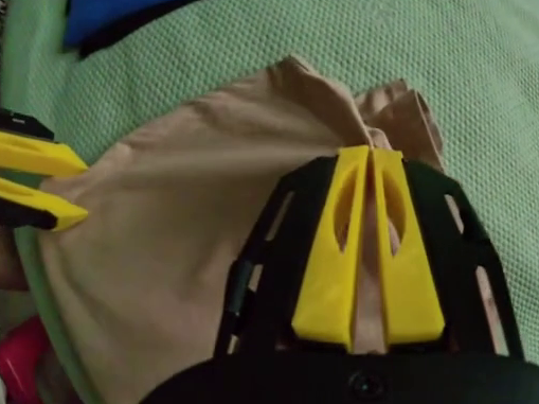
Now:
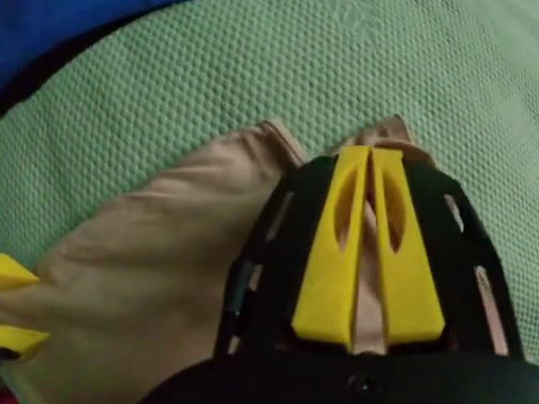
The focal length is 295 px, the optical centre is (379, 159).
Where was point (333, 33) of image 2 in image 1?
[356, 18]
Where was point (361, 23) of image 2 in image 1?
[379, 12]
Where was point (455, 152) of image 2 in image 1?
[451, 117]
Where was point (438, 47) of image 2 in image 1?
[443, 34]
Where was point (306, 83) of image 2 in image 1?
[333, 51]
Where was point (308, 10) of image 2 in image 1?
[339, 0]
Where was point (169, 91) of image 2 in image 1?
[230, 49]
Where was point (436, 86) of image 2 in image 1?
[438, 63]
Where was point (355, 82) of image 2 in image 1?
[371, 54]
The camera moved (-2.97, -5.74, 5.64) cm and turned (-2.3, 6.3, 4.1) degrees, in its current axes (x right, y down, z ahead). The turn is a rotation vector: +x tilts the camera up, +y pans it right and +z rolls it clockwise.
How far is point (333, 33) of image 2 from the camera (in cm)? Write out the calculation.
Same point in image 1: (356, 18)
Lens distortion: too large to triangulate
Depth: about 23.6 cm
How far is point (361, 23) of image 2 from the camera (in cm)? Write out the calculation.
Same point in image 1: (379, 12)
Lens distortion: too large to triangulate
Depth: about 24.9 cm
